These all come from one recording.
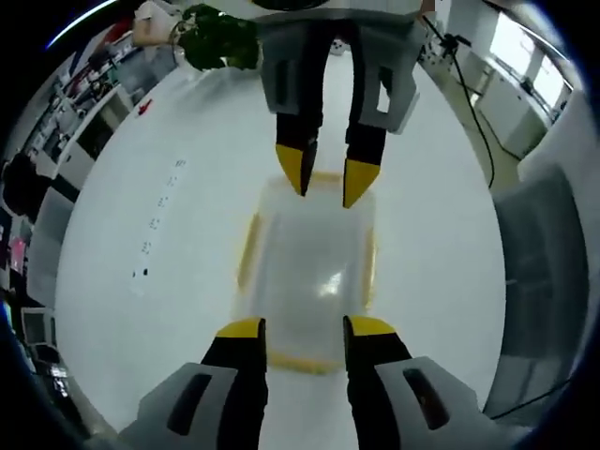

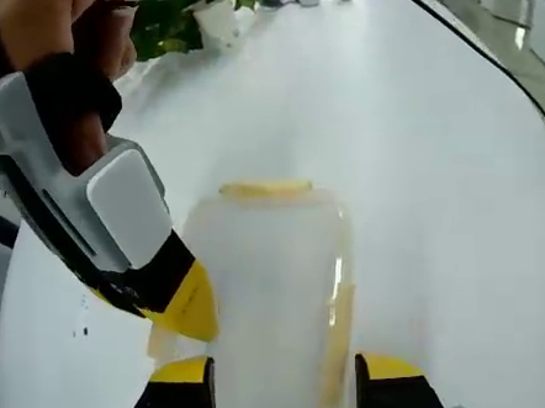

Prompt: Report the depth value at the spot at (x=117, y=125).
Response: 48.3 centimetres

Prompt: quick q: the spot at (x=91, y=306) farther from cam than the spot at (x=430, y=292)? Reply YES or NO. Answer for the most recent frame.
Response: YES

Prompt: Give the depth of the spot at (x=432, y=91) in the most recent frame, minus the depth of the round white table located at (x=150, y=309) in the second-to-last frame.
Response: 4.5 centimetres

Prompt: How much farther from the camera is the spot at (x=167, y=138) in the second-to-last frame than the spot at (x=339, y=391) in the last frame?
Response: 21.1 centimetres

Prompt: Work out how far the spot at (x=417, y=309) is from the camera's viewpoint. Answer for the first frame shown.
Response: 20.1 centimetres

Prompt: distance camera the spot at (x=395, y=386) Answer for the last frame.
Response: 6.7 centimetres

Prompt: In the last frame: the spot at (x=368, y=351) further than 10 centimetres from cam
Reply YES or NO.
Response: YES

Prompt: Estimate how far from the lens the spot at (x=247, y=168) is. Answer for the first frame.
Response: 29.3 centimetres

